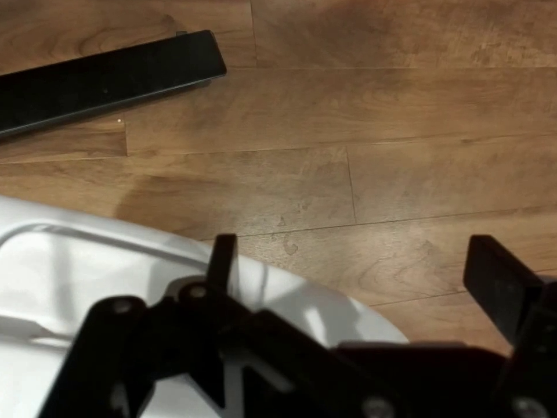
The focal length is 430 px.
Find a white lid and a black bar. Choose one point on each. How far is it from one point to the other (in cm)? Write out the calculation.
White lid: pixel (35, 273), depth ≈ 14.1 cm
Black bar: pixel (64, 92), depth ≈ 61.9 cm
Difference across the image ≈ 29.7 cm
Depth difference = 61.9 - 14.1 = 47.8 cm
Total distance = sqrt(difference across the image^2 + depth difference^2) = sqrt(29.7^2 + 47.8^2) = 56.3 cm
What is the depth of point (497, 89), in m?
0.889
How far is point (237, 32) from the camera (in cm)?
78.0
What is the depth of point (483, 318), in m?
0.824
